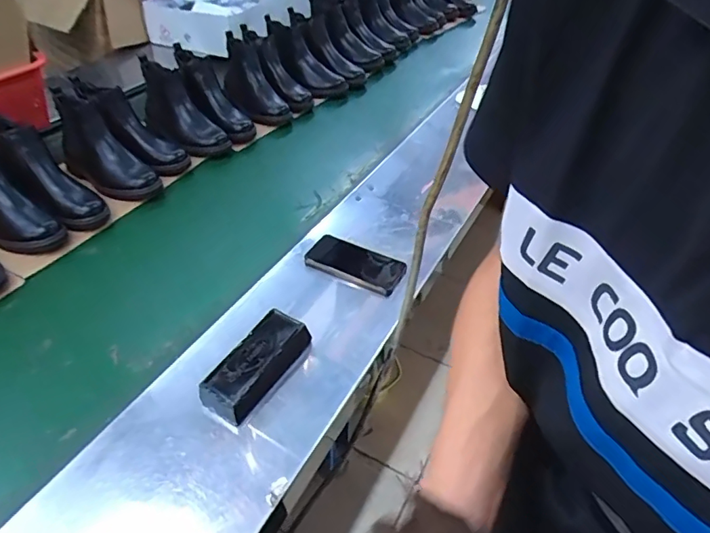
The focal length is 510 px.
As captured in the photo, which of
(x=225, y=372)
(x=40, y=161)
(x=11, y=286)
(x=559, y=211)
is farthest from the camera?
(x=40, y=161)

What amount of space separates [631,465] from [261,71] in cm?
113.4

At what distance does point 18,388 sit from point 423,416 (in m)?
1.05

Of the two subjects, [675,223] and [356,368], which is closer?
[675,223]

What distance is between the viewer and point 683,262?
0.21 meters

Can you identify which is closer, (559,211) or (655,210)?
(655,210)

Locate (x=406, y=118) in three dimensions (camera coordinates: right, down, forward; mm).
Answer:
(156, -448, 1533)

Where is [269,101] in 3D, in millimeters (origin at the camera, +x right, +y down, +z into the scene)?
(-203, -394, 1211)

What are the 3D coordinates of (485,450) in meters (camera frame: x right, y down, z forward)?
(0.097, 0.137, 0.380)

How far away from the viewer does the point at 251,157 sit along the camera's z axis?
1139 mm

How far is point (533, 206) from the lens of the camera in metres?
0.29

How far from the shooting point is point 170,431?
24.01 inches

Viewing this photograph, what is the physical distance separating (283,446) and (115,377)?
0.887ft

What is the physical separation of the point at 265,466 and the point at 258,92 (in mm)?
896

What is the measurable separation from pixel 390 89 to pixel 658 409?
1389 mm

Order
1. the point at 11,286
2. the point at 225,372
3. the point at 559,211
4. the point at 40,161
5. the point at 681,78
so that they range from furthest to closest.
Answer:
the point at 40,161 → the point at 11,286 → the point at 225,372 → the point at 559,211 → the point at 681,78

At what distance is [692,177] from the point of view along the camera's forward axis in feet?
0.66

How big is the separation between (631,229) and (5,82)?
1.04 metres

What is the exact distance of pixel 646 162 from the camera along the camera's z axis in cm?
22.3

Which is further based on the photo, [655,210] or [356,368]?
[356,368]

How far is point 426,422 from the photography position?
4.726 feet

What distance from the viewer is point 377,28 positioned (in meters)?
1.51

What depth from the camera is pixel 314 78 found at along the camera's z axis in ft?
4.33
